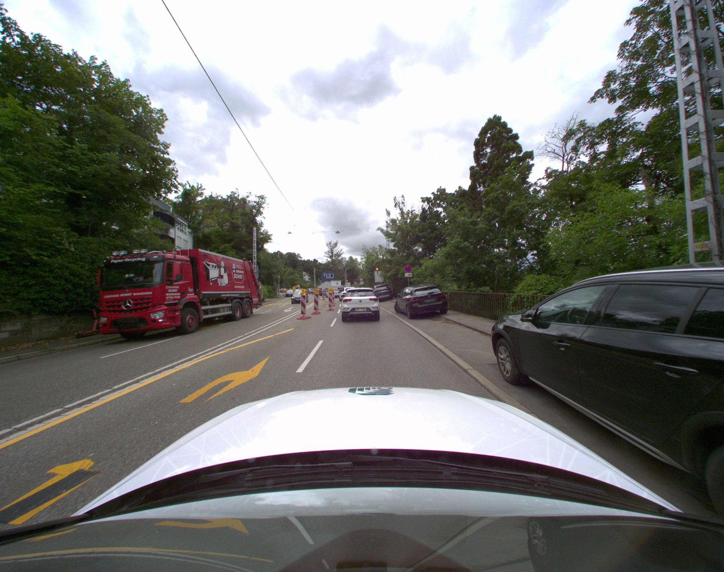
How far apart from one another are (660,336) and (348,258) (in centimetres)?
6629

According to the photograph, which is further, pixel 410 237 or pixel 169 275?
pixel 410 237

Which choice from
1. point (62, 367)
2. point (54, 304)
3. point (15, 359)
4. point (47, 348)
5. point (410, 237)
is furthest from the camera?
point (410, 237)

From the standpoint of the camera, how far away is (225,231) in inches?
2030

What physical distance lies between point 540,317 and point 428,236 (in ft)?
86.0

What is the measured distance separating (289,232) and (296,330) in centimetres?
2522

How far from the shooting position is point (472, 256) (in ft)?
51.9

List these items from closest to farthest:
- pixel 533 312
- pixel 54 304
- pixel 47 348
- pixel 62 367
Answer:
1. pixel 533 312
2. pixel 62 367
3. pixel 47 348
4. pixel 54 304

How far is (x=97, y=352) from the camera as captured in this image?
820cm

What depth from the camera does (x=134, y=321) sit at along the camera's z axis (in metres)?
10.2

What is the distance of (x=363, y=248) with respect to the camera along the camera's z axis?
52.5m

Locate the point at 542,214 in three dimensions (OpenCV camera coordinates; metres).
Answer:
(11.96, -4.73, 18.44)

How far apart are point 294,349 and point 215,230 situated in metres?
46.3

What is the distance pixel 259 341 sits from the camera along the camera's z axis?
827 cm

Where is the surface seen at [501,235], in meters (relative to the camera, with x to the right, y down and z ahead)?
(7.47, -2.71, 15.04)

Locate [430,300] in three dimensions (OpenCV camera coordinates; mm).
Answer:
(2768, 678, 11886)

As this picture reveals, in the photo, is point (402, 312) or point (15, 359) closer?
point (15, 359)

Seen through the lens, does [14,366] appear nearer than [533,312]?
No

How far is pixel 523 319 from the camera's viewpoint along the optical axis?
3295 mm

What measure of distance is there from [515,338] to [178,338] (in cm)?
1077

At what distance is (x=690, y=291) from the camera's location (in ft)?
5.65

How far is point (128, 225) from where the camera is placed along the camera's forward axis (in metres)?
13.1

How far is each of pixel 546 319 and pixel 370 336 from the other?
5.86 m
